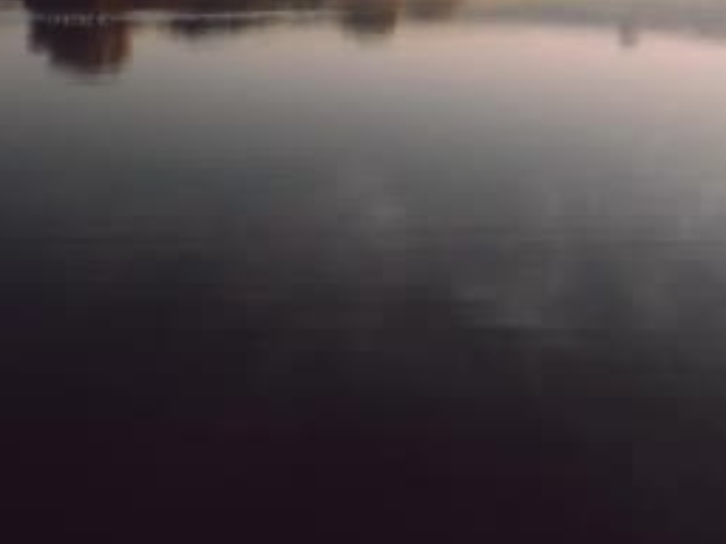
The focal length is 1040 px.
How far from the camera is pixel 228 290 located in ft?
47.1

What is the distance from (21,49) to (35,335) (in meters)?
45.5

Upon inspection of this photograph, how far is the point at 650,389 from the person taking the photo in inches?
451

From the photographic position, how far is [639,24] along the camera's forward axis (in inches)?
3035

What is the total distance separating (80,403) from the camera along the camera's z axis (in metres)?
10.5

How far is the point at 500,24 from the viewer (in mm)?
79678

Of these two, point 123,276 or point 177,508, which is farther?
point 123,276

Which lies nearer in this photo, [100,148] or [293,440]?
[293,440]

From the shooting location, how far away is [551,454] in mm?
9923

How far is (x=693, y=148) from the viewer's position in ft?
86.1

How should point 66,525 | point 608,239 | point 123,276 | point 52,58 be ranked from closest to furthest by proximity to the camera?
point 66,525 < point 123,276 < point 608,239 < point 52,58

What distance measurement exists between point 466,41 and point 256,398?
53.2 m

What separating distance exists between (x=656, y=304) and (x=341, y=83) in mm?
26885

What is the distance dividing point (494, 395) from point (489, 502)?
2250 mm

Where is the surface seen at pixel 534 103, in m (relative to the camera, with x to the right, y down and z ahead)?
(5.41, -5.43, 34.14)

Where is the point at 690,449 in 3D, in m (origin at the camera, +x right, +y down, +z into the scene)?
(2.95, 1.60, 10.17)

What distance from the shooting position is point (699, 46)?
2248 inches

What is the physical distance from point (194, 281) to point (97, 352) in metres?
2.97

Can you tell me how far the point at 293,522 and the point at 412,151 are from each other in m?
17.8

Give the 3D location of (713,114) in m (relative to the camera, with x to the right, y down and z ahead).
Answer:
(10.15, -4.67, 32.01)

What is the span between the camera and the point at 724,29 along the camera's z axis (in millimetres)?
70764

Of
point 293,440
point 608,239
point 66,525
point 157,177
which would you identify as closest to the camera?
point 66,525

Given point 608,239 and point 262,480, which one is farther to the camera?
point 608,239
